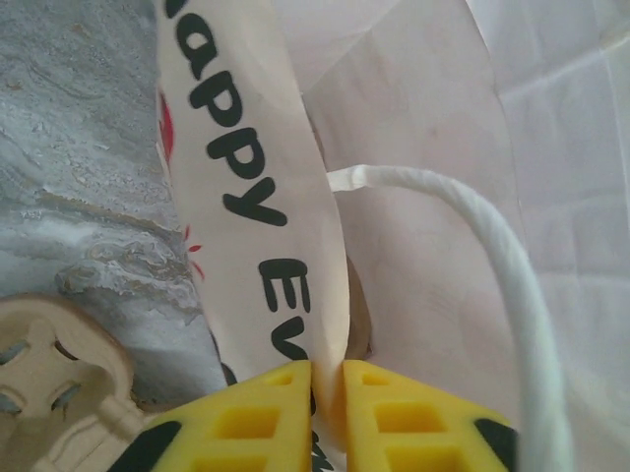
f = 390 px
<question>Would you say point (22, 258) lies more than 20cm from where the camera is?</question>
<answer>yes</answer>
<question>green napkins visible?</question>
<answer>no</answer>
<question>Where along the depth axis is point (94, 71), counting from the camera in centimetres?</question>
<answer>about 29.1cm</answer>
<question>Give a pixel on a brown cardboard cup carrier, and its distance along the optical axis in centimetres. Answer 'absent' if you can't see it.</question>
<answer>(49, 374), 26.7cm</answer>
